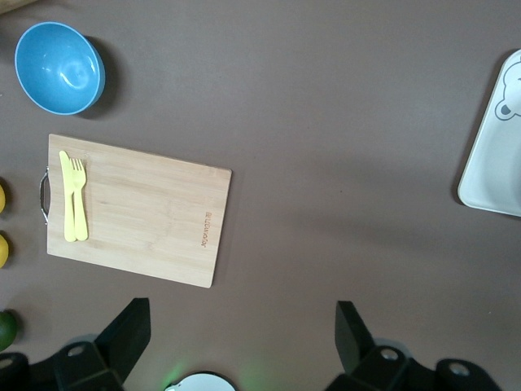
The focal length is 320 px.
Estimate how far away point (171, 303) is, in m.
0.643
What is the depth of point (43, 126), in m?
0.560
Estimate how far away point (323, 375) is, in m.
0.677
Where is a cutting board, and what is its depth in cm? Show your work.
Pixel: (155, 208)
Edges: (50, 194), (221, 229)
Size in the image = sqrt((221 - 50)^2 + (229 - 194)^2) = 175 px
True size ≈ 32.3 cm
Distance = focal length * true size / size in the image = 320 * 32.3 / 175 = 59.1 cm
